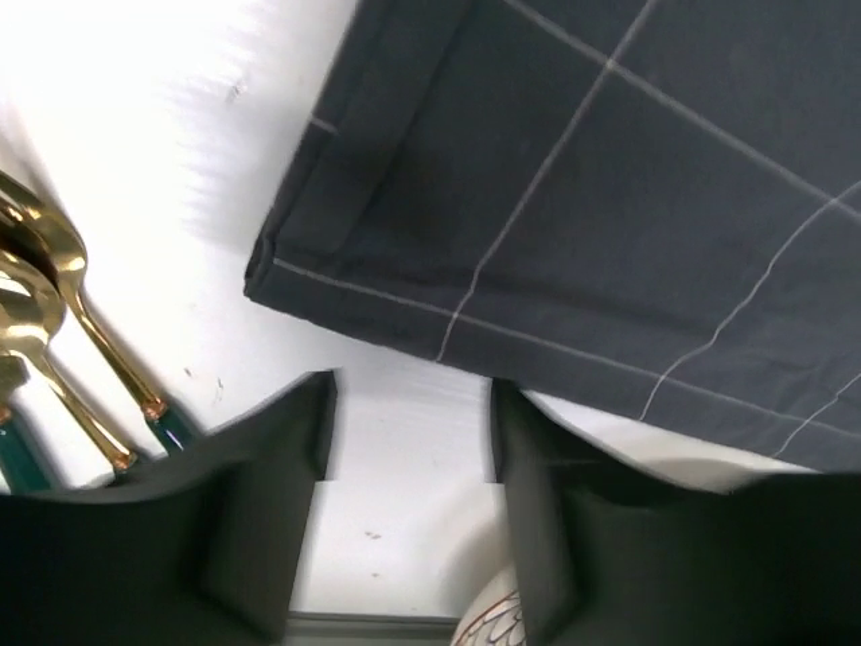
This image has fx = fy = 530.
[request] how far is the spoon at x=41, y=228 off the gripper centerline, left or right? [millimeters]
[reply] For the spoon at x=41, y=228: 100 millimeters to the left.
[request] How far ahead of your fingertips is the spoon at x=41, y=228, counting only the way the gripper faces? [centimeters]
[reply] The spoon at x=41, y=228: 2.9 centimeters.
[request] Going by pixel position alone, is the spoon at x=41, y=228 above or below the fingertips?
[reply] In the image, the spoon at x=41, y=228 is above the fingertips.
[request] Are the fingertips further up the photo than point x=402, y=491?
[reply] Yes.
